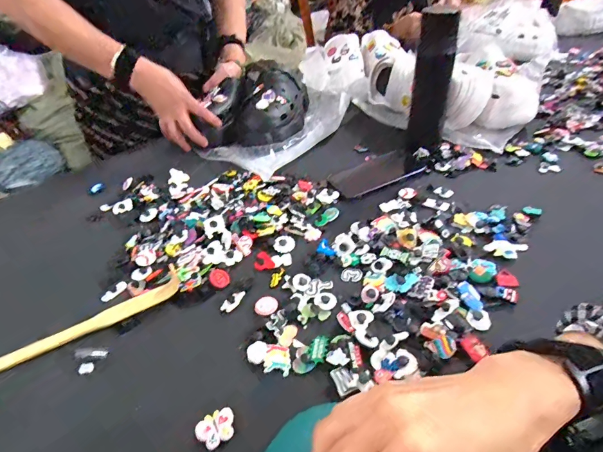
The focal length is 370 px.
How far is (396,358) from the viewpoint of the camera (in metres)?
0.383

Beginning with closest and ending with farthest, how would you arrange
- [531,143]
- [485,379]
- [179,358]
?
[485,379] → [179,358] → [531,143]

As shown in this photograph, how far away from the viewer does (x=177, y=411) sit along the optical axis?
1.196 ft

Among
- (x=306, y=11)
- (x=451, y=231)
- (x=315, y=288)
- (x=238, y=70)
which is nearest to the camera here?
(x=315, y=288)

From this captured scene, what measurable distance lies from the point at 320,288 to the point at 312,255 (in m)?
0.059

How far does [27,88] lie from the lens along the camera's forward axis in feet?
6.024

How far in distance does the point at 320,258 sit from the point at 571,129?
0.585 m

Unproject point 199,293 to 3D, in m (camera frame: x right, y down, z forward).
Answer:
(-0.129, 0.086, 0.466)

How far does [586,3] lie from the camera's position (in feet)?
3.752

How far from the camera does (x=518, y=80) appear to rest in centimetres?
69.9

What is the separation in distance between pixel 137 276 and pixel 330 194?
31.1 centimetres

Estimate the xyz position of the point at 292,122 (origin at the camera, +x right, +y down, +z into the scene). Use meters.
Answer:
(-0.017, -0.210, 0.749)

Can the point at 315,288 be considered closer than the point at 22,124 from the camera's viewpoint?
Yes

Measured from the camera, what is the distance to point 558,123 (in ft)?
2.426

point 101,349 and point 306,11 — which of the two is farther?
point 306,11

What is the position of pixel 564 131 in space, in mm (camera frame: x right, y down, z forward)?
(501, -179, 705)

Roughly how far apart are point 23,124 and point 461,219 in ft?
7.285

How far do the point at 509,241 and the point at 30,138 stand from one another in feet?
7.571

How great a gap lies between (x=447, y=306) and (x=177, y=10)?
782mm

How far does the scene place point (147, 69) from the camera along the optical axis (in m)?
0.671

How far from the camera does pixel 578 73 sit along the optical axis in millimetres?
914

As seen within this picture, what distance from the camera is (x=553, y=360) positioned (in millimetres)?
232

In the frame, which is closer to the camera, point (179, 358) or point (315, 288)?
point (179, 358)
